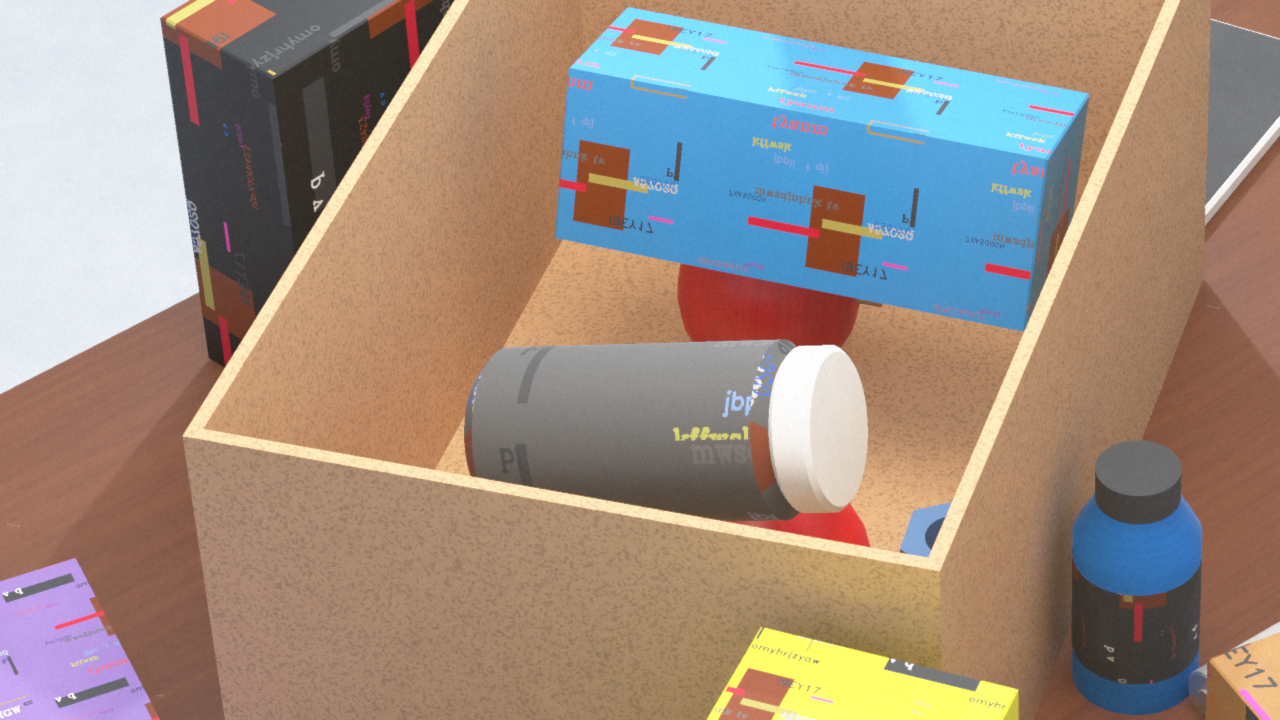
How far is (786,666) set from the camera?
1.483m

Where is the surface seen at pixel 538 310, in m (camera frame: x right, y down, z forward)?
(-0.040, -0.020, 1.865)

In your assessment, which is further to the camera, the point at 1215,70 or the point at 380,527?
the point at 1215,70

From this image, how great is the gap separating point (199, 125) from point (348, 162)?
5.8 cm

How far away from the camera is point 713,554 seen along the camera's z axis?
59.33 inches

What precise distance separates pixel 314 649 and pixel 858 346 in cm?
32.7

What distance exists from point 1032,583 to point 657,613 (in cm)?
16.2

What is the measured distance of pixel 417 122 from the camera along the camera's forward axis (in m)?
1.709

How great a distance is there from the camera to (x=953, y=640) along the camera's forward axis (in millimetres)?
1517

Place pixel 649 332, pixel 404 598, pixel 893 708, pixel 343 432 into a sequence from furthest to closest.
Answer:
pixel 649 332
pixel 343 432
pixel 404 598
pixel 893 708

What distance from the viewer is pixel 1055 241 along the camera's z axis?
67.82 inches

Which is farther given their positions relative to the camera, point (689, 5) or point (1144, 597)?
point (689, 5)

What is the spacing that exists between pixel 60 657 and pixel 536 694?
0.687 ft

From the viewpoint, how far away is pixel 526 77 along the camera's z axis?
182.1 cm

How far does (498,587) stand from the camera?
1548 millimetres

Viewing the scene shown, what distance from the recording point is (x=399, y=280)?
5.635 feet

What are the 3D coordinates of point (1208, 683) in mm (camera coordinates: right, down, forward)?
(194, 110, 1599)
